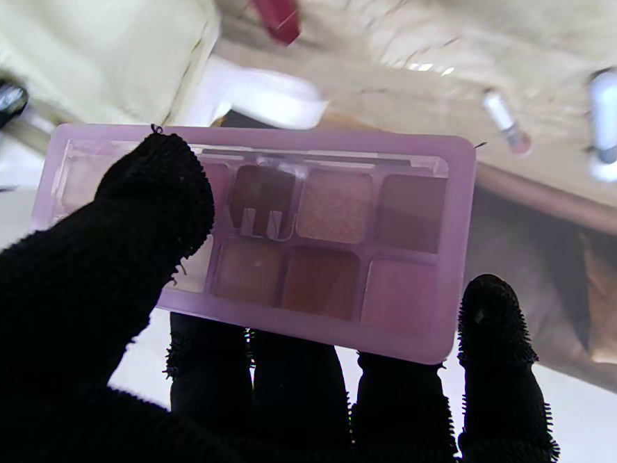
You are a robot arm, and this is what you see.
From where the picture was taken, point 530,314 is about 18.5in away.
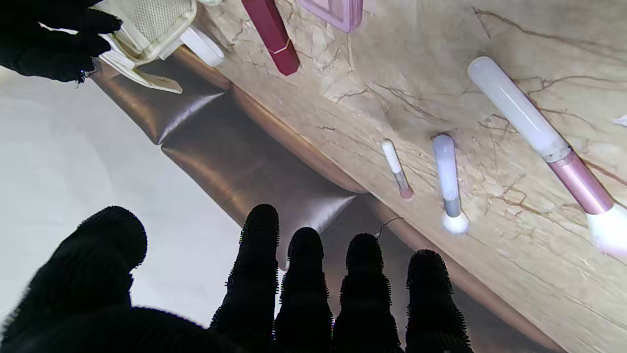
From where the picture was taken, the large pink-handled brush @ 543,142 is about 5.3in away.
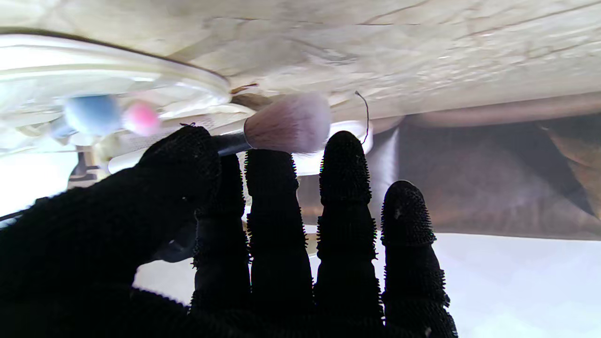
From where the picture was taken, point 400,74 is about 7.7in away.
